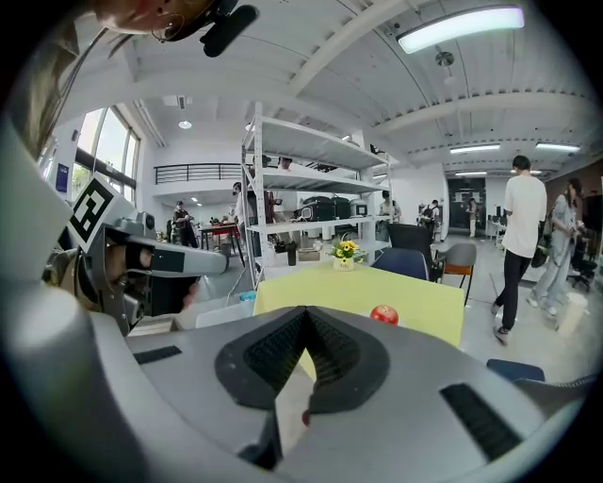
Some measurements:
Quick one: the surface at (260,174) nearer the lens than the surface at (202,184)? Return a boolean.
True
Quick one: the surface at (216,163) nearer the lens than the surface at (426,185)? Return a boolean.
False
Quick one: the surface at (337,298) nearer the lens than the surface at (210,124)? Return a boolean.
True
